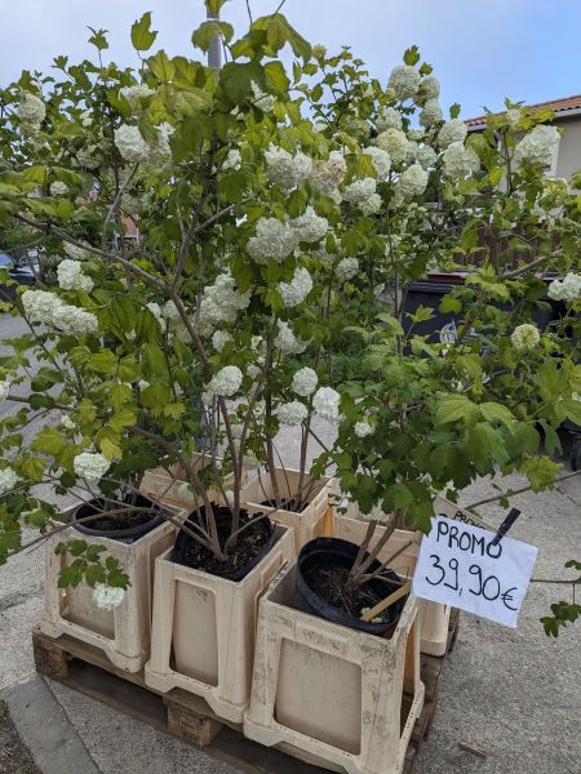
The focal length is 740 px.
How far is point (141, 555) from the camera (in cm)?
193.8
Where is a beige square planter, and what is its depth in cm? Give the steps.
Location: (332, 686)
Endpoints: (260, 625), (407, 746)
Size in the image = sqrt((407 - 260)^2 + (746 - 625)^2) = 190 px
True size: about 44.0 cm
Depth = focal length * true size / size in the image = 740 * 44.0 / 190 = 171.4 cm
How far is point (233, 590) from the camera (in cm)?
176.5
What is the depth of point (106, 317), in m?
1.443
